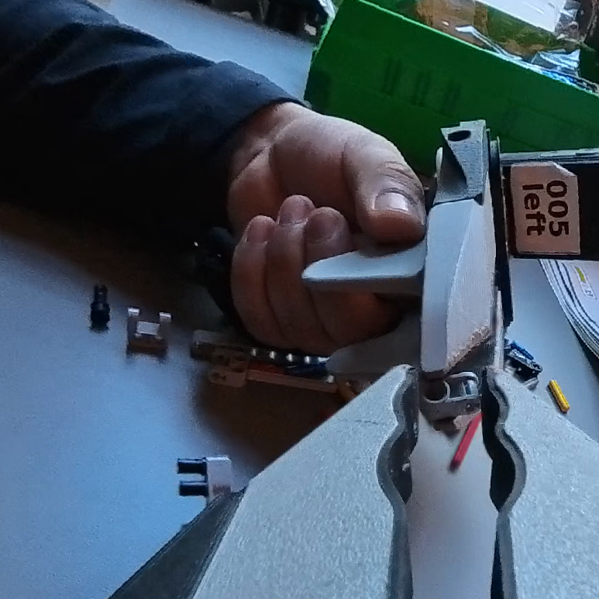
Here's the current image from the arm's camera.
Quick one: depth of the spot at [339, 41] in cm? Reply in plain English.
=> It's about 48.8 cm away.
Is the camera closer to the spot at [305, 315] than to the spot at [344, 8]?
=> Yes
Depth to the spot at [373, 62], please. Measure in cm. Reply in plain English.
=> I'd say 49.2 cm.
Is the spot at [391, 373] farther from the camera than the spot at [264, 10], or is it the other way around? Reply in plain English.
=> Looks like the spot at [264, 10].
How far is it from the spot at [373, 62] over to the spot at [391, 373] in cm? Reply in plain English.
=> Around 40.8 cm.
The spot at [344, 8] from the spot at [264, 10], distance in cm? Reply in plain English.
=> About 57.4 cm.
